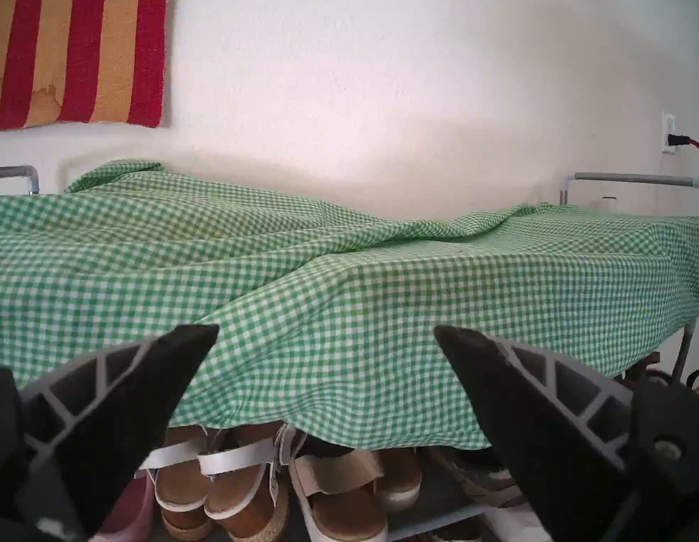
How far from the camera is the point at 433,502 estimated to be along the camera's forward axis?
0.36 meters

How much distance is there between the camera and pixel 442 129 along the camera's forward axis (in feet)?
1.83

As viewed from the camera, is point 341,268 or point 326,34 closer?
point 341,268

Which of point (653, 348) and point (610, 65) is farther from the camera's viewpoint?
point (610, 65)

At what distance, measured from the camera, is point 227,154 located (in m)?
0.47

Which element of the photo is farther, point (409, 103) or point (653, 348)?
point (409, 103)

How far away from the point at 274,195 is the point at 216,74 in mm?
212

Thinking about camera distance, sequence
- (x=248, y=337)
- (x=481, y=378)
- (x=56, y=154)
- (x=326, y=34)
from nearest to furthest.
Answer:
(x=481, y=378) → (x=248, y=337) → (x=56, y=154) → (x=326, y=34)

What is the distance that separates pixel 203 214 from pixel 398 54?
1.427ft

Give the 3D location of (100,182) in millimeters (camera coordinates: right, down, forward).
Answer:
(-301, -104, 371)

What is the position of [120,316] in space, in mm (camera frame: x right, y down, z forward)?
(-119, 26, 167)

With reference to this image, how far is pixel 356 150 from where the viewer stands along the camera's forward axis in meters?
0.53

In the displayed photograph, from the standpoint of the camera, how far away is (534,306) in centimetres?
23.2

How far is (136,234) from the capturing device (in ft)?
0.69

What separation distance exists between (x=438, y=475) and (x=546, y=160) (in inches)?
22.63

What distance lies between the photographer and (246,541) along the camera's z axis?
0.935 ft

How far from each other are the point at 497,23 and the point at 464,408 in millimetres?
642

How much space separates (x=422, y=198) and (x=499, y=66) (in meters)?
0.28

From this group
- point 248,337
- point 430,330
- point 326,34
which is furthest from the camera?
point 326,34

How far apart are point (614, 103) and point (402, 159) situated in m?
0.54

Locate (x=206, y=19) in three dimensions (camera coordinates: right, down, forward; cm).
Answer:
(-20.0, -35.4, 41.7)

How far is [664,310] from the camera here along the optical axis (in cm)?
29.3

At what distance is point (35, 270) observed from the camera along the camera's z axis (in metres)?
0.15
